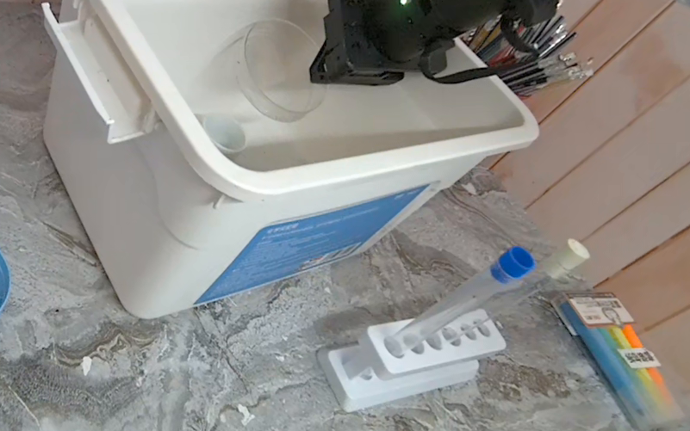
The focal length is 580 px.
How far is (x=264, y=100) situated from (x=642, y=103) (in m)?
0.45

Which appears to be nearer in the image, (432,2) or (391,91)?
(432,2)

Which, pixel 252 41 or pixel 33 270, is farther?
pixel 252 41

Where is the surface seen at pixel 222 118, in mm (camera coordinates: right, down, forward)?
(-123, -92, 580)

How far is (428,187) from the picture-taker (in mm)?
449

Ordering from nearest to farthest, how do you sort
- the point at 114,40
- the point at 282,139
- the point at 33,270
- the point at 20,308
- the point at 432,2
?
the point at 114,40 < the point at 20,308 < the point at 33,270 < the point at 432,2 < the point at 282,139

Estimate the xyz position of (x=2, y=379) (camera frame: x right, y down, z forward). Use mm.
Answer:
(-205, 95, 308)

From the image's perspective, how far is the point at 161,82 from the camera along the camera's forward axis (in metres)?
0.29

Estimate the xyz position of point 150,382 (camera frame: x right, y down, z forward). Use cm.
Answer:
(-12.9, 10.7, 37.3)

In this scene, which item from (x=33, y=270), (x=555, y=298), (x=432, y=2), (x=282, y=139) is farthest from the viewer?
(x=555, y=298)

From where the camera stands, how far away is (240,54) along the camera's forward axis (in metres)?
0.54

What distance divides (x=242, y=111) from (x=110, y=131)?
319 mm

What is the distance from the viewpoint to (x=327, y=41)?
0.48m

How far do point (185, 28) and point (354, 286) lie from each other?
0.26 meters

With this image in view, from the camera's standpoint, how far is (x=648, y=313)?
0.85 meters

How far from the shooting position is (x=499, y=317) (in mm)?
663

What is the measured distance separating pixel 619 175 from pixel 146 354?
650mm

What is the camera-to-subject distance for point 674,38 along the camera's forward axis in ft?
2.63

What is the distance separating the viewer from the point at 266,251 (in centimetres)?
38.9

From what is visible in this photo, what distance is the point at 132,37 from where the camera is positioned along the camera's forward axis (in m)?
0.29

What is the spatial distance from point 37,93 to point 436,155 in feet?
1.09

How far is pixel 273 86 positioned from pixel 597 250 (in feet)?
1.58

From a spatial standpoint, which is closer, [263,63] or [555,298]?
[263,63]
